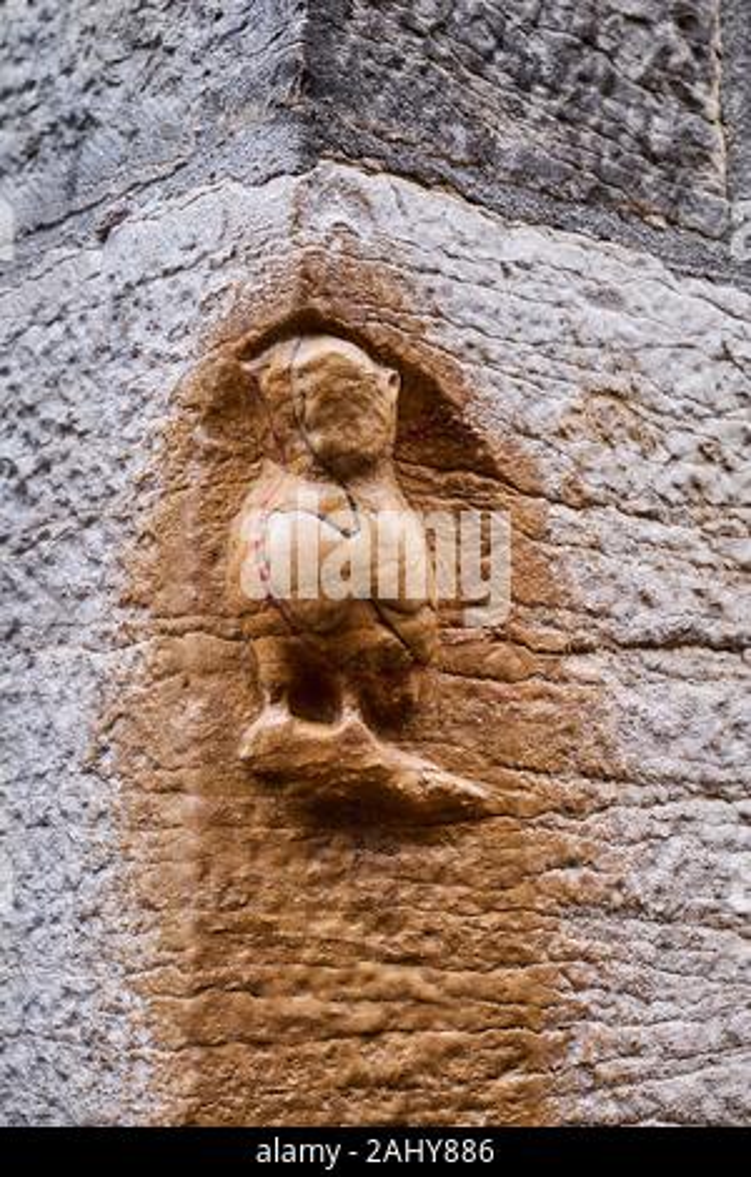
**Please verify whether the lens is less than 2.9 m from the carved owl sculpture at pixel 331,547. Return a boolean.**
true

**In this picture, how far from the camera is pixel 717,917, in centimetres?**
171.9

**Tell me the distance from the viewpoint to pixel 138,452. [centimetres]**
166.8

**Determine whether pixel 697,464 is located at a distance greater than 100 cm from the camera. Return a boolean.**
true

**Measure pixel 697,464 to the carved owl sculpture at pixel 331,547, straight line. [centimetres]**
29.9

